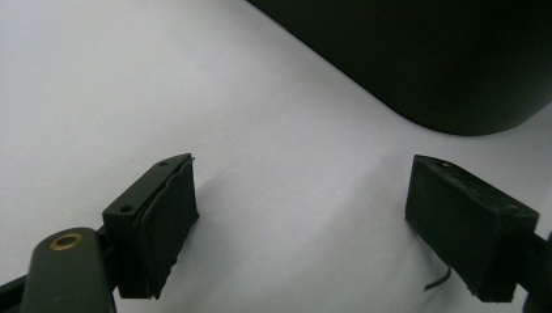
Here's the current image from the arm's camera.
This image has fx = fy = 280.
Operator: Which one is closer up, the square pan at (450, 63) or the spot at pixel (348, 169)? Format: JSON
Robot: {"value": "square pan at (450, 63)"}
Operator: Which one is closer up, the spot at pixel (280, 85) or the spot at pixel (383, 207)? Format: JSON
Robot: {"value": "spot at pixel (383, 207)"}
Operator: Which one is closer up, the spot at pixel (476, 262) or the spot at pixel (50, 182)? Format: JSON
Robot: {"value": "spot at pixel (476, 262)"}
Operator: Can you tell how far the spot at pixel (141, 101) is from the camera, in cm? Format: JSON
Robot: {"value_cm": 13}
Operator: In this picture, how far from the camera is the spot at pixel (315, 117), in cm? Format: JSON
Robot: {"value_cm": 13}
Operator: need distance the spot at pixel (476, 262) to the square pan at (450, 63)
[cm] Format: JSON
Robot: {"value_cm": 7}
